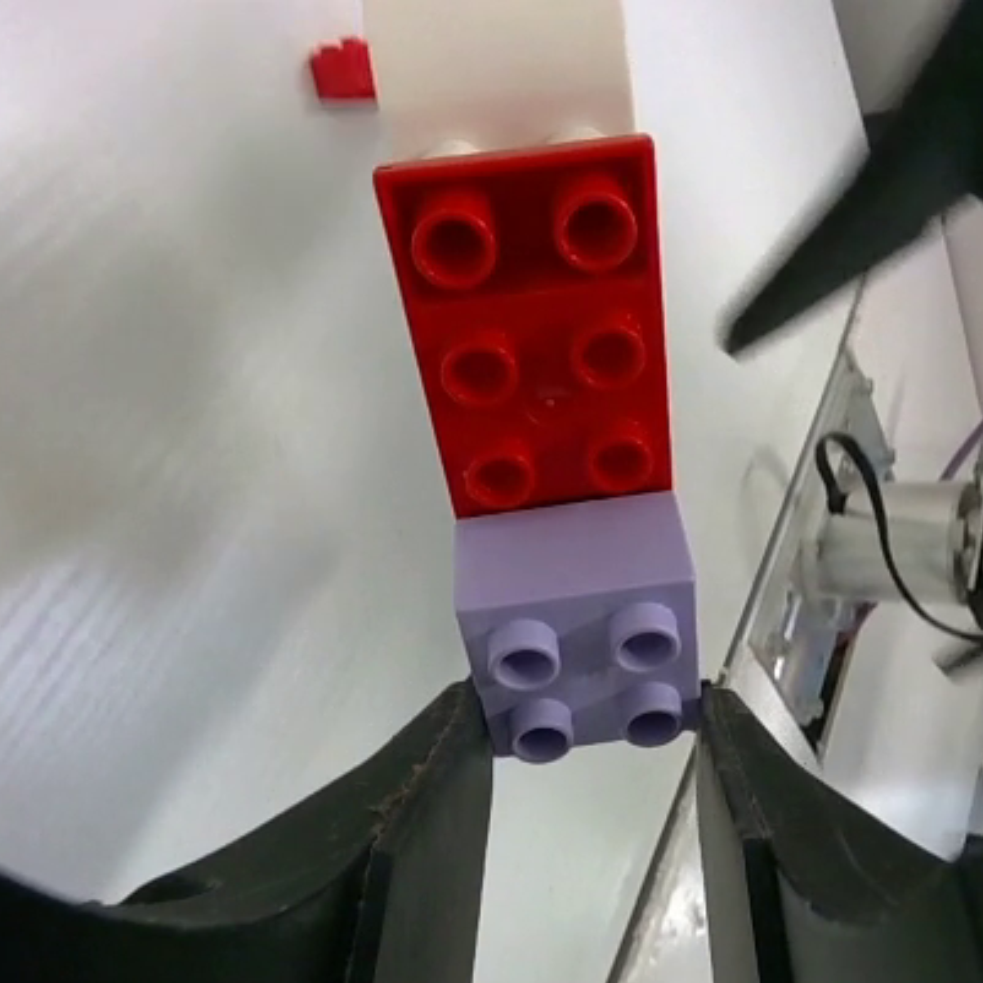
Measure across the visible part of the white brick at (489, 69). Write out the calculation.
Real span ≈ 3.0 cm
Edge pixels: (379, 81), (625, 56)
Span in pixels = √((625 - 379)² + (81 - 56)²) = 247 px
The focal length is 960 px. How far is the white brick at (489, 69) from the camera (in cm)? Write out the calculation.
Distance from the camera = focal length · real span / span in pixels = 960 · 3.0 / 247 = 11.7 cm
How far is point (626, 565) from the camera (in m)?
0.12
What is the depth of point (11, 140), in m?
0.18
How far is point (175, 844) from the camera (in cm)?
21.7
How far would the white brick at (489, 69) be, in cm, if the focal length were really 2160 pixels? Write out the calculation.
Distance from the camera = focal length · real span / span in pixels = 2160 · 3.0 / 247 = 26.2 cm
